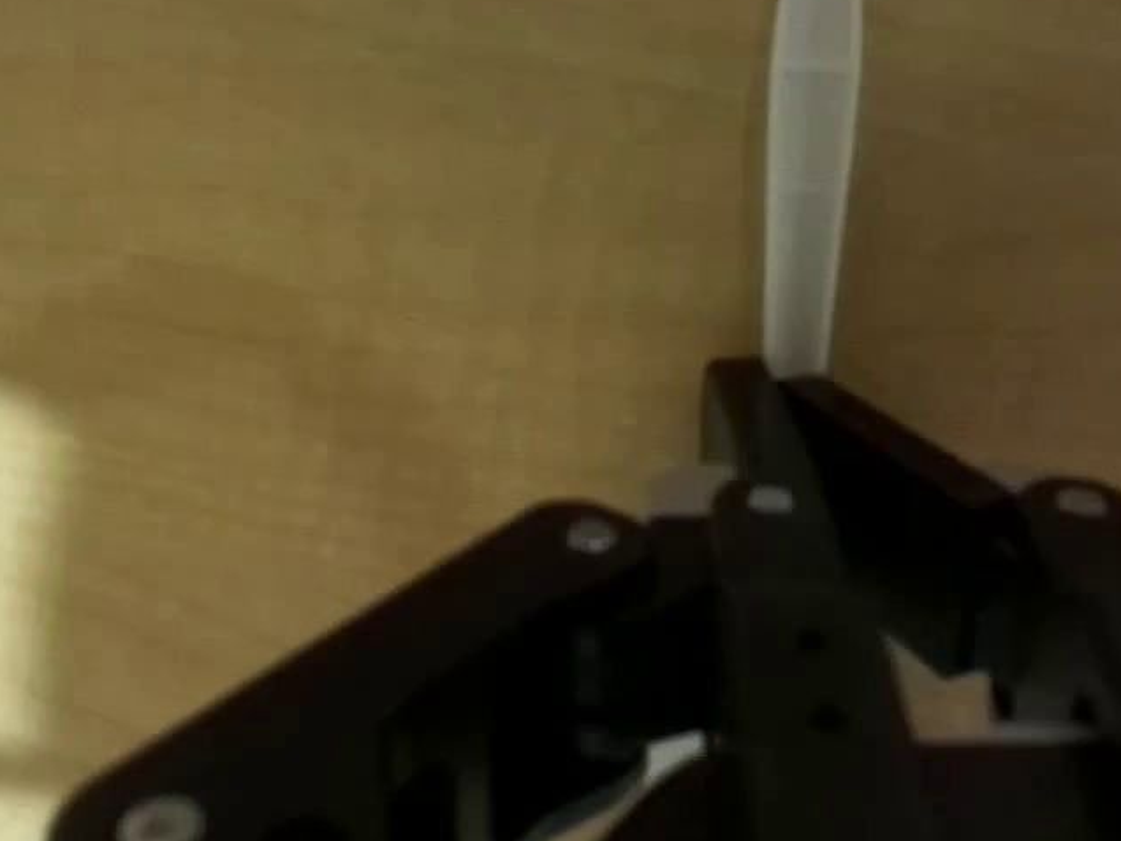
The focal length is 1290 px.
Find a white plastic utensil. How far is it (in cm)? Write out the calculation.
Position in the image: (812, 131)
Endpoints: (767, 106), (857, 113)
Apparent size = √((857 - 767)² + (113 - 106)²) = 90 px
True size ≈ 1.1 cm
Depth = focal length × true size / apparent size = 1290 × 1.1 / 90 = 15.8 cm
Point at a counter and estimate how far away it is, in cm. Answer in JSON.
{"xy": [410, 44], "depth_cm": 17.3}
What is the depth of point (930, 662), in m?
0.14
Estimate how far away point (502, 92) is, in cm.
17.2
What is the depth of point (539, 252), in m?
0.17
